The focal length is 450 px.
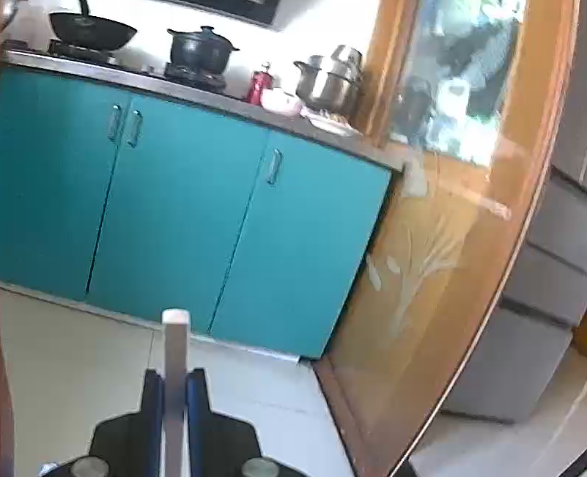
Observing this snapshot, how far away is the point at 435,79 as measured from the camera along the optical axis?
1404 millimetres

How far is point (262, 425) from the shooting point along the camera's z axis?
1.23 metres

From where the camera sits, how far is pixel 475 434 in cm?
161.6

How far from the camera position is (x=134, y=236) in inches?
52.07

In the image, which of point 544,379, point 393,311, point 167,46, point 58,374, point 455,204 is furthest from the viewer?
point 544,379

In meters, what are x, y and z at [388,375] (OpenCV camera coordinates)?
(0.286, 0.380, 1.239)

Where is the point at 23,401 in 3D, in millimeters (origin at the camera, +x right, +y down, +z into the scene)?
(-639, 398, 895)

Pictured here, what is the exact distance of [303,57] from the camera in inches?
69.88

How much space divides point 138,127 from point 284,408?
96.4cm

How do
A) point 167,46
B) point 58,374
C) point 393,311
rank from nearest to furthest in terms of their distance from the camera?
point 58,374 < point 393,311 < point 167,46

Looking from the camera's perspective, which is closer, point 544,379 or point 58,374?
point 58,374

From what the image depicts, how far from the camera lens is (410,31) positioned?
163.2 cm

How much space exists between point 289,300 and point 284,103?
652 mm

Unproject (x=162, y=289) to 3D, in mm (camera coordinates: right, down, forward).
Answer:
(-421, 163, 1401)

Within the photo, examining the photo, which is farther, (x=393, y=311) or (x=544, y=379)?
(x=544, y=379)

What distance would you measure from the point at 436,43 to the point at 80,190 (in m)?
1.29

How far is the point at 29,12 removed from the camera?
1.36 m

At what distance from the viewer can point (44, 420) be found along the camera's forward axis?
874 mm

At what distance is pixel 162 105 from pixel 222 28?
63.6 centimetres

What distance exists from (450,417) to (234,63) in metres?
1.65

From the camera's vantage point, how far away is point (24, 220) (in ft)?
3.96

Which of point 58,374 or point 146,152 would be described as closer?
point 58,374

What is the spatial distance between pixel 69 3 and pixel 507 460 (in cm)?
248.9
